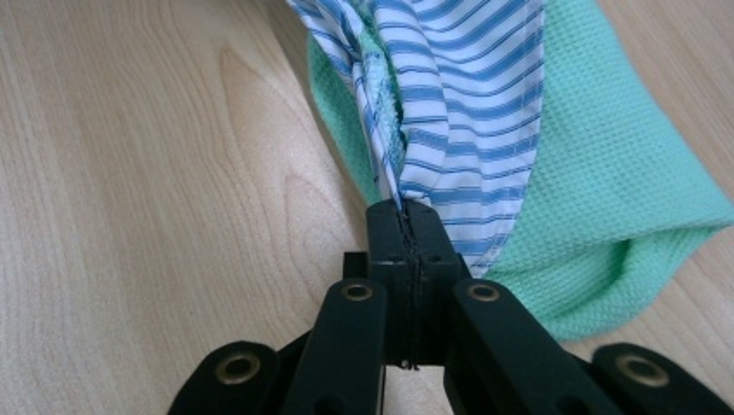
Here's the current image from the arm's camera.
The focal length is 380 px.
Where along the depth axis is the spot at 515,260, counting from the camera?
111 mm
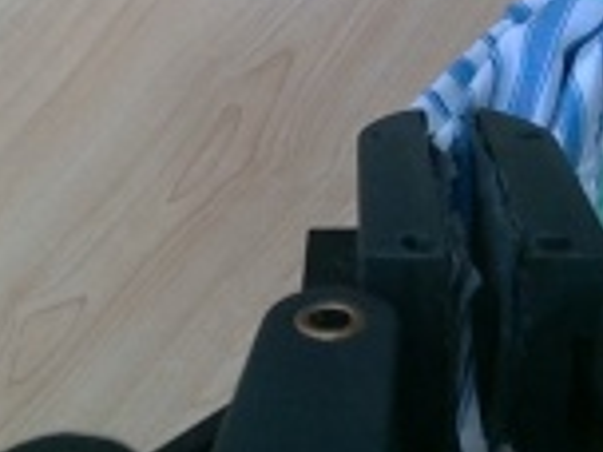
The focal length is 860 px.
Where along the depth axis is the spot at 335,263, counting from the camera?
90 mm
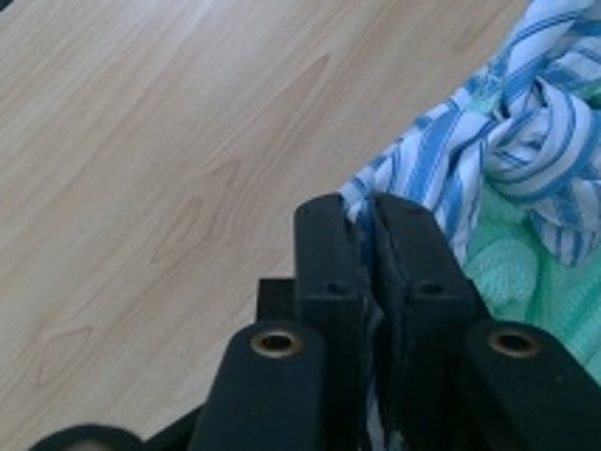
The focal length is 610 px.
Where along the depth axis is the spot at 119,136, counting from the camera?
297 mm
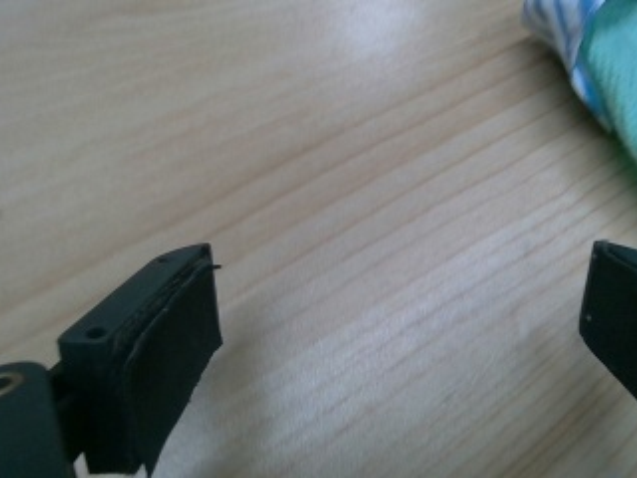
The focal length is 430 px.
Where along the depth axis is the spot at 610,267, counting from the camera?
80 mm
